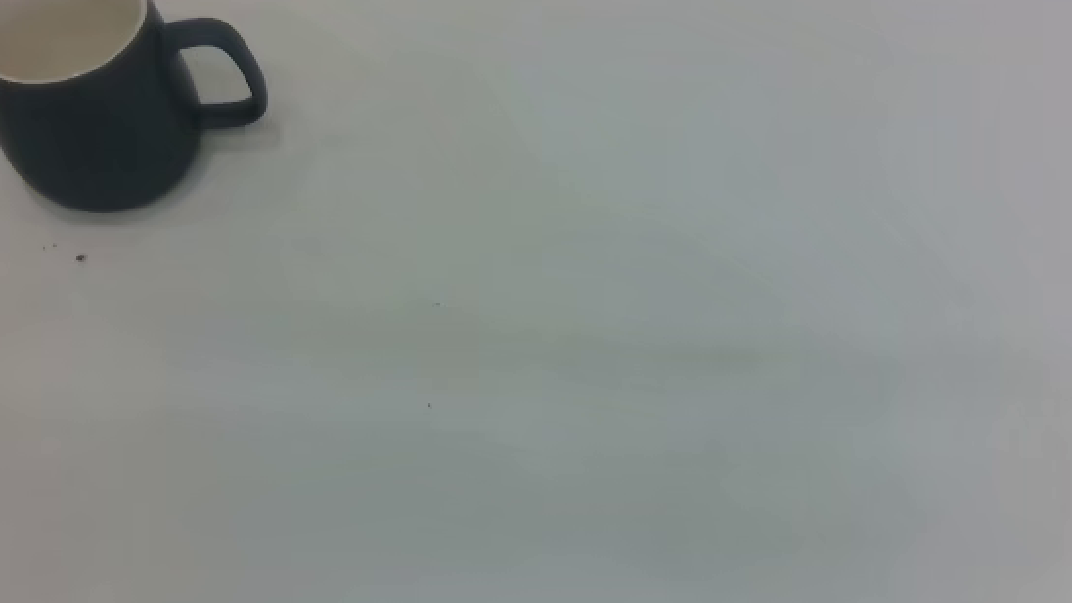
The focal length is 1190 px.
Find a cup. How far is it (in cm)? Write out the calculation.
Location: (96, 114)
Endpoints: (4, 149), (165, 21)
Size in pixels = √((165 - 4)² + (149 - 21)²) = 206 px
Physical size ≈ 9.6 cm
Distance = focal length · physical size / size in pixels = 1190 · 9.6 / 206 = 55.5 cm
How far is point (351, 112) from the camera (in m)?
0.60
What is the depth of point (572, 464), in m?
0.51
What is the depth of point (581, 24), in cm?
62.3
